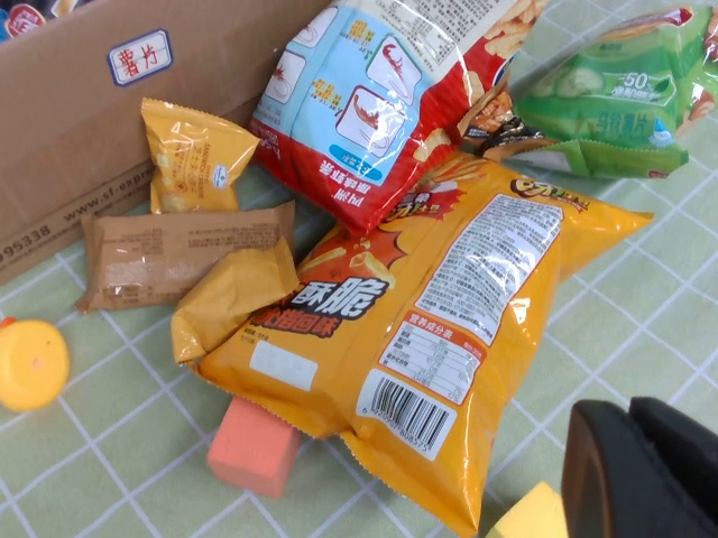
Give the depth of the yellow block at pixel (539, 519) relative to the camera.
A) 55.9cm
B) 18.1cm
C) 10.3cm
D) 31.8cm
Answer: D) 31.8cm
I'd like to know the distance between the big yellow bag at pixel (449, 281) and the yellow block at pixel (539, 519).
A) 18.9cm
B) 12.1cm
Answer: B) 12.1cm
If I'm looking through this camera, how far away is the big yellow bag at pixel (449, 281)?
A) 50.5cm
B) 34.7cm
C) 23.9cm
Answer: B) 34.7cm
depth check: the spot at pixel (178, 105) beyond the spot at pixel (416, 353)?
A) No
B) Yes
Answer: B) Yes
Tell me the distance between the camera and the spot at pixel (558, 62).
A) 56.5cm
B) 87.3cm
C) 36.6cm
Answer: A) 56.5cm
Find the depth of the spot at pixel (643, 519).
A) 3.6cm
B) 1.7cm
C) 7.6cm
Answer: C) 7.6cm
